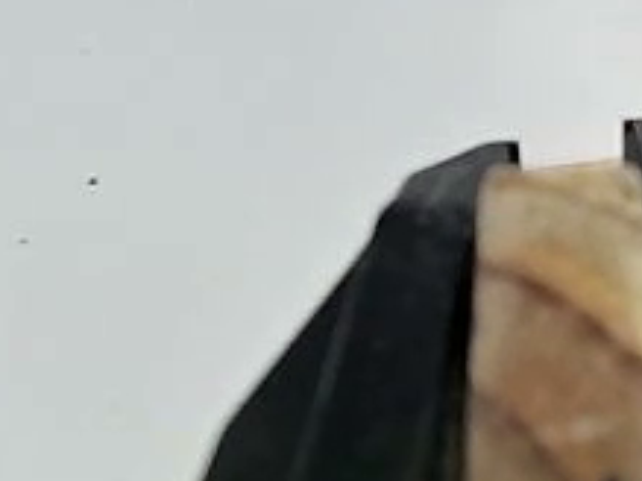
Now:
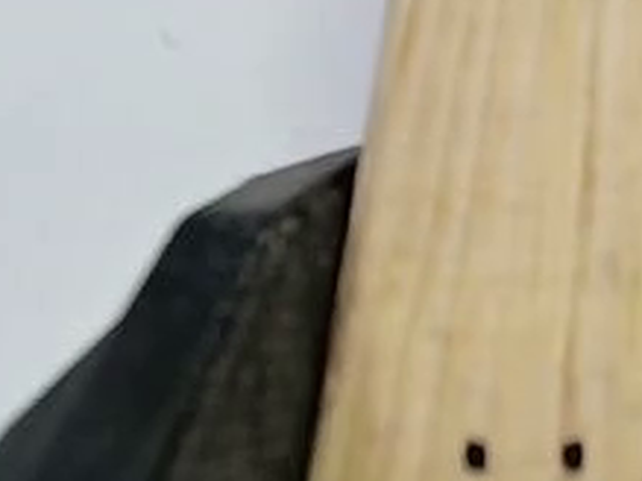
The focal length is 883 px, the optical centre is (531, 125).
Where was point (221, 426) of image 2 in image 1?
on the gripper
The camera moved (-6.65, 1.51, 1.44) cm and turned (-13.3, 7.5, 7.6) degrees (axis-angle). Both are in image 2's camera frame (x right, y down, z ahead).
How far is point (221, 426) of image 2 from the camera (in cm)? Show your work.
Same point in image 1: it moves with the camera, so can't triangulate
Estimated depth ≈ 6.0 cm
